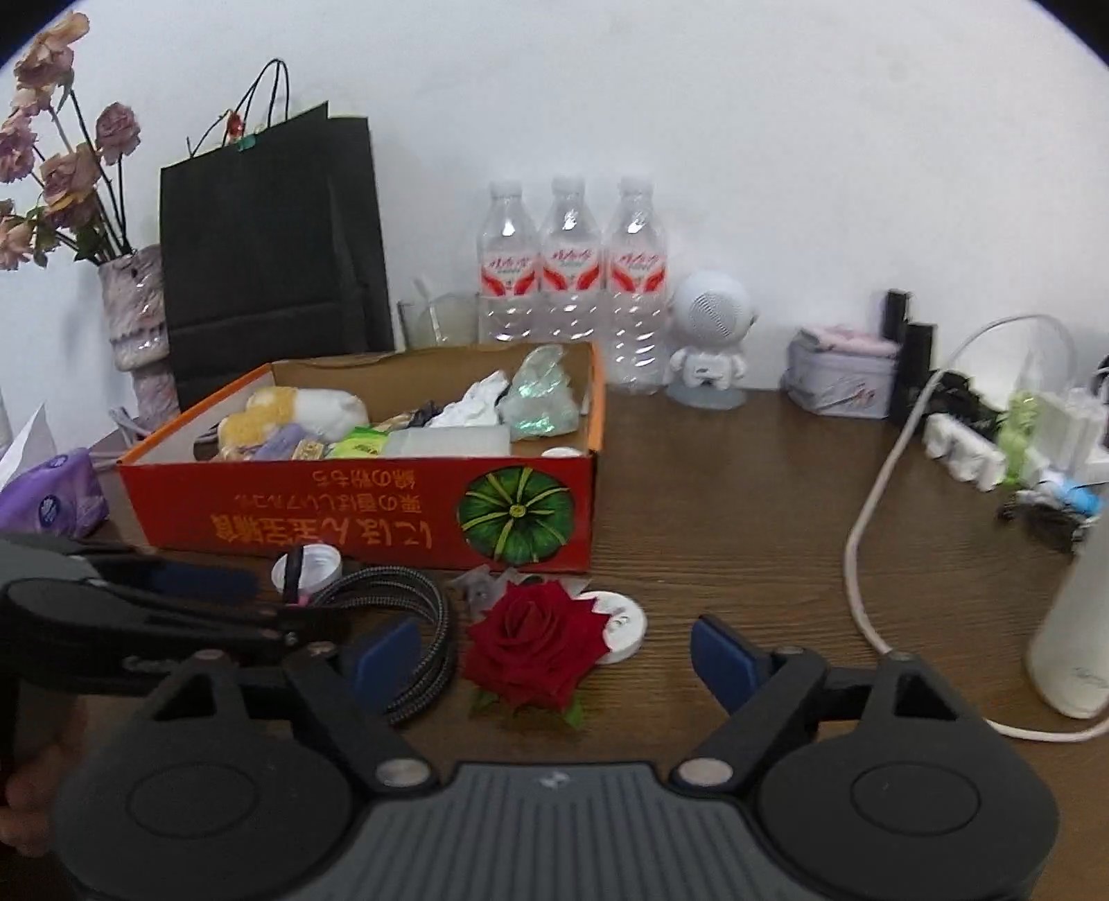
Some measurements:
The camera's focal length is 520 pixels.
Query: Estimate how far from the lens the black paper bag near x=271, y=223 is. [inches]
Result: Roughly 15.4 in
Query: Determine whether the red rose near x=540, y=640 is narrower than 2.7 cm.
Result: No
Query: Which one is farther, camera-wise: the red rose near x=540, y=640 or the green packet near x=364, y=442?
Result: The green packet
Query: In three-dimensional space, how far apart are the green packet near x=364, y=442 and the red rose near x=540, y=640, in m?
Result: Roughly 0.243 m
